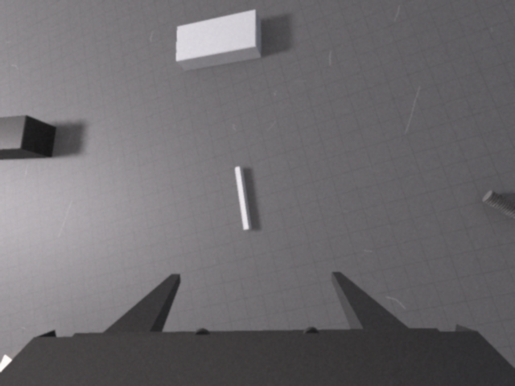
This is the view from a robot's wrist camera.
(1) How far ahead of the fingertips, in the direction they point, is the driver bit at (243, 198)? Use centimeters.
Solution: 12.5
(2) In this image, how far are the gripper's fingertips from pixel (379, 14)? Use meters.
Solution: 0.256
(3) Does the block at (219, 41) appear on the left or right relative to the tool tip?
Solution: left
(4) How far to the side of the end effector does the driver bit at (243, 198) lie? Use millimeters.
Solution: left 11
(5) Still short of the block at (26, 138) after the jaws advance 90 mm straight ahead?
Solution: Yes
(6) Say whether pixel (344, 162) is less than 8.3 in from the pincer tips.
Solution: Yes
